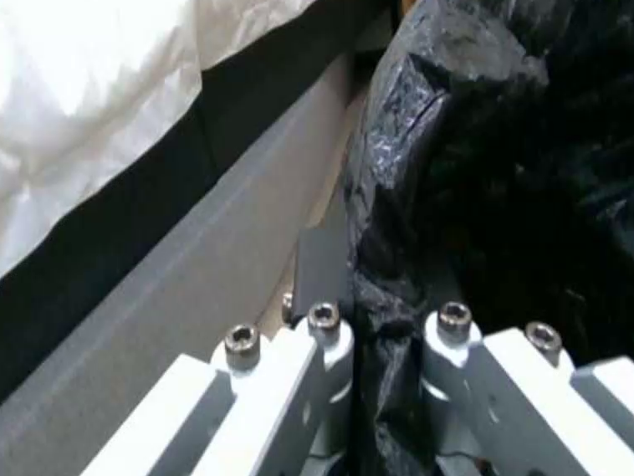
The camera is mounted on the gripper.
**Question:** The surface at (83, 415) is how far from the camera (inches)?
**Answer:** 16.6 inches

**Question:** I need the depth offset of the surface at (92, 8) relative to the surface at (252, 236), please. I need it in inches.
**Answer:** -10.5 inches

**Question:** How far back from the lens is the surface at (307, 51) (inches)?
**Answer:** 31.1 inches

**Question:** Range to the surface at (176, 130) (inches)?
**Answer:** 20.2 inches

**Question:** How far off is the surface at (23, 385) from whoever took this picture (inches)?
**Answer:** 15.2 inches

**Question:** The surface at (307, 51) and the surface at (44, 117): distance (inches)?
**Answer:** 20.9 inches

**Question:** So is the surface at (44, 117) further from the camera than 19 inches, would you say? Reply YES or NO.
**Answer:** NO

